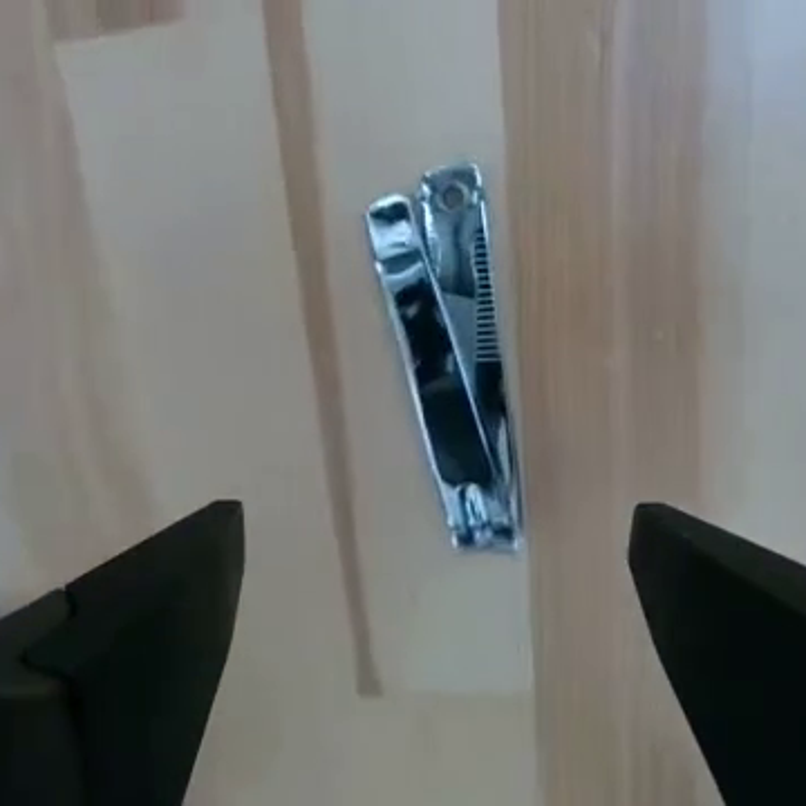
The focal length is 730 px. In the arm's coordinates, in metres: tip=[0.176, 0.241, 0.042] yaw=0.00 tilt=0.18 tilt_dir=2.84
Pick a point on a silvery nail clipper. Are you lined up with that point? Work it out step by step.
Silvery nail clipper: at (451, 357)
Where the gripper would land: (457, 424)
Gap right in the picture ≈ -0.002 m
Gap up in the picture ≈ 0.014 m
Picture right, in the arm's axes = (cos(yaw), sin(yaw)) = (cos(0.00), sin(0.00)) = (1.000, 0.000)
Picture up, in the arm's axes = (-sin(yaw), cos(yaw)) = (0.000, 1.000)
Move = gap right × picture right + gap up × picture up = -0.002 × (1.000, 0.000) + 0.014 × (0.000, 1.000) = (-0.002, 0.014) m
New position = tip + move = (0.176, 0.241) + (-0.002, 0.014) = (0.174, 0.255) m
Length of the move = √((-0.002)² + 0.014²) = 0.014 m
Lined up (within 0.02 m)? 0.014 < 0.02, so yes
